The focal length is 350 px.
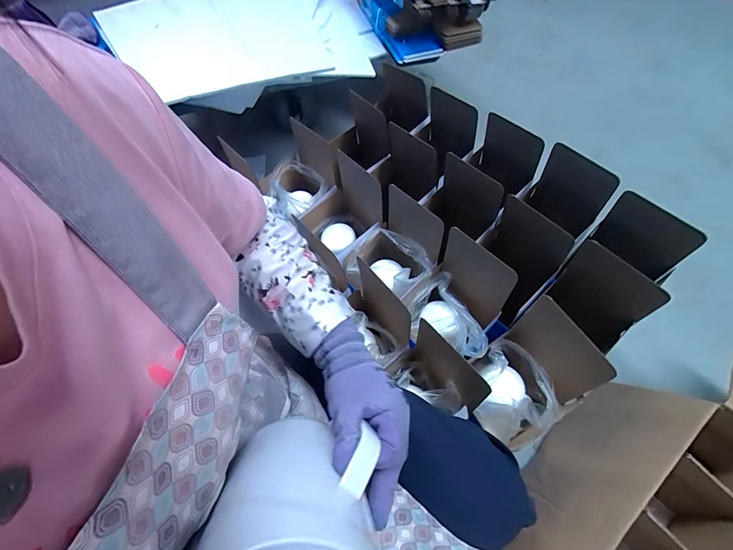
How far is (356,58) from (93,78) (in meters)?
1.170

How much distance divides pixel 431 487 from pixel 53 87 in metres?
0.402

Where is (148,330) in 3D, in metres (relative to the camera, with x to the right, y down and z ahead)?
(-0.135, 0.035, 0.217)

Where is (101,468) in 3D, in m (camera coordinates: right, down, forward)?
(-0.144, 0.105, 0.190)

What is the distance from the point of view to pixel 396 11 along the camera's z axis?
1.098m

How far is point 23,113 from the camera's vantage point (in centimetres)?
15.6

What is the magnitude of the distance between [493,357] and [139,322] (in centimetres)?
50.8

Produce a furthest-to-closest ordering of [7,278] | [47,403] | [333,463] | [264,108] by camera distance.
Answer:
[264,108]
[333,463]
[47,403]
[7,278]

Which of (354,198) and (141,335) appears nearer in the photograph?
(141,335)

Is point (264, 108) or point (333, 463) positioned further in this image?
point (264, 108)

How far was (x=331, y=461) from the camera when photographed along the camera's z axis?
0.898 ft

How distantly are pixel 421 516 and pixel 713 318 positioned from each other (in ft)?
6.218

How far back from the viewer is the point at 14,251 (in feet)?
0.502

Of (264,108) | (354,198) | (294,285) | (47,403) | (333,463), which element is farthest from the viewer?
(264,108)

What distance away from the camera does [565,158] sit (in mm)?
648

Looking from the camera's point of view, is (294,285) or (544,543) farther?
(544,543)

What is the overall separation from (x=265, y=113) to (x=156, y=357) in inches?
44.34

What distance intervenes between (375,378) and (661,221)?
1.875 ft

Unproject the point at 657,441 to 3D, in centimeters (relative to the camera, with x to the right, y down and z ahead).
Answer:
(49.9, 28.5, 59.9)

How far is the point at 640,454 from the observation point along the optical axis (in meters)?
0.594

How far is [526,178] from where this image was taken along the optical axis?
745 millimetres

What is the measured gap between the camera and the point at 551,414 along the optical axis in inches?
21.04

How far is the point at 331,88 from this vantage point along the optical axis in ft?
4.527
